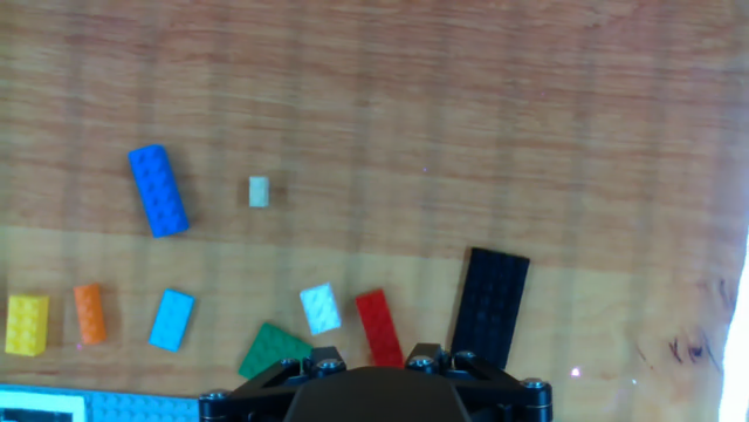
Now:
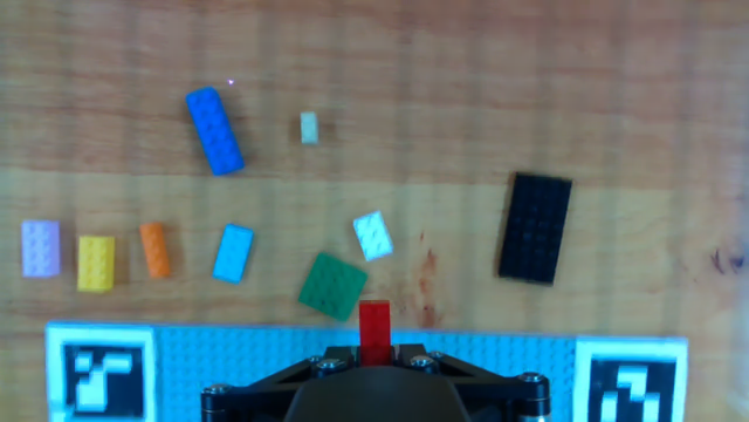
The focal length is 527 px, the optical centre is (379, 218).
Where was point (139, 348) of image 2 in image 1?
[69, 414]
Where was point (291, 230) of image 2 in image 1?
[236, 296]
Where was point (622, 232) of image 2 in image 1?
[579, 314]
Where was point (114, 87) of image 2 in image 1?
[54, 138]
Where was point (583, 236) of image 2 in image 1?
[539, 316]
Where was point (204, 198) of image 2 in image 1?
[144, 259]
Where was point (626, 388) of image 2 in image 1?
out of view
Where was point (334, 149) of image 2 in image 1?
[284, 213]
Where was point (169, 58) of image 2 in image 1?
[113, 110]
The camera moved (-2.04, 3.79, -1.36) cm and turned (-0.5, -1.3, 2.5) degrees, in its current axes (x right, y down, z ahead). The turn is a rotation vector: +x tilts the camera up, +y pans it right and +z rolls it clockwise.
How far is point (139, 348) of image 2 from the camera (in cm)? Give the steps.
In image 1: (69, 414)
Lens distortion: small
Corrected for the turn = (69, 414) rotated by (0.5, 1.3, -2.5) degrees = (94, 419)
Disparity in y = 419 - 348 = 71 px
Pixels from centre = 419 - 218 = 201 px
Depth = (focal length · move down - pixels from centre · move ahead) / disparity = (527 · 3.79 - 201 · (-1.36)) / 71 = (1997.33 - (-273.36)) / 71 = 2270.69 / 71 = 32.0 cm
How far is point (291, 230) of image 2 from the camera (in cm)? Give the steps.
In image 1: (236, 296)
Lens distortion: small
Corrected for the turn = (236, 296) rotated by (0.5, 1.3, -2.5) degrees = (252, 297)
Disparity in y = 297 - 230 = 67 px
Pixels from centre = 297 - 218 = 79 px
Depth = (focal length · move down - pixels from centre · move ahead) / disparity = (527 · 3.79 - 79 · (-1.36)) / 67 = (1997.33 - (-107.44)) / 67 = 2104.77 / 67 = 31.4 cm
